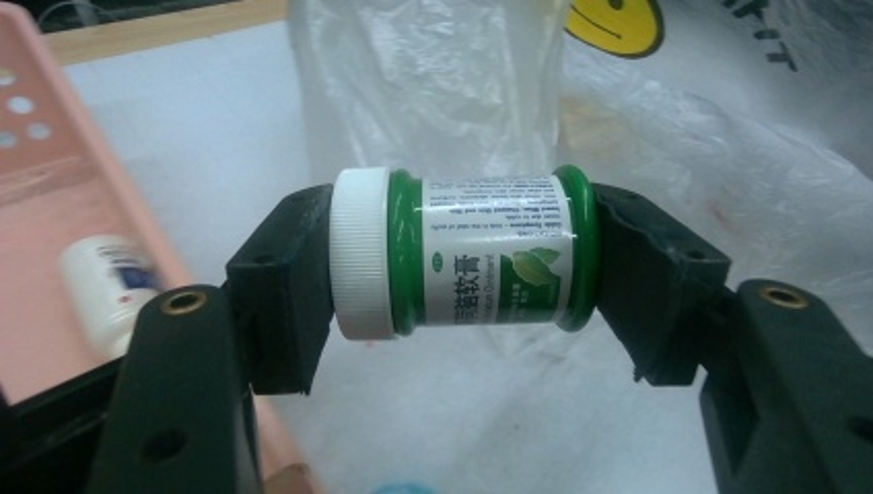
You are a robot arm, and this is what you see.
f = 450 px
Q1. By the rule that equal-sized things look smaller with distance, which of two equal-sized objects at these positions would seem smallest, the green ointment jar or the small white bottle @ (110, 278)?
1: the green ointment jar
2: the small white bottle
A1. 2

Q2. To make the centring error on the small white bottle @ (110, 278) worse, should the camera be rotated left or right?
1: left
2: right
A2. 2

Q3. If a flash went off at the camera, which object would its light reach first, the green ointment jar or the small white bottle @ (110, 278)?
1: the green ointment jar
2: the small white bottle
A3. 1

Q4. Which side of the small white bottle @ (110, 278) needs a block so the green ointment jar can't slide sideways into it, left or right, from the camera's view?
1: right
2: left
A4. 1

